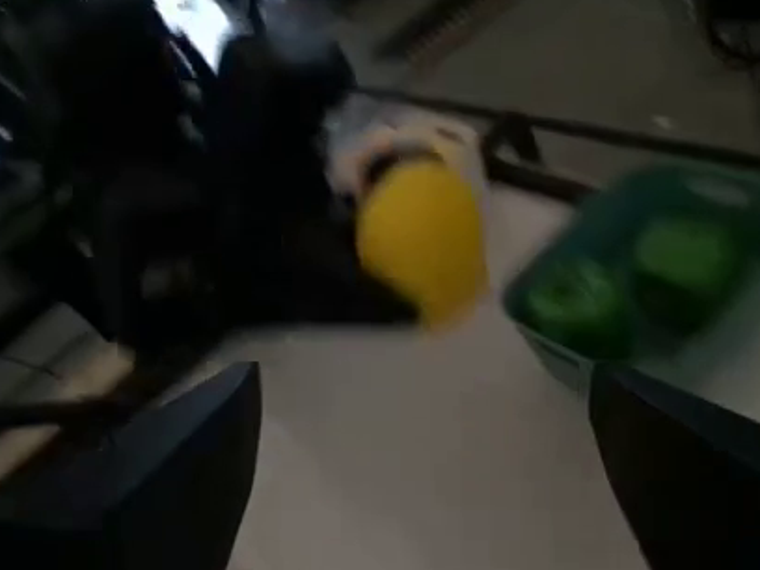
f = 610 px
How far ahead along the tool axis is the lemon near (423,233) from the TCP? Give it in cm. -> 11.3 cm
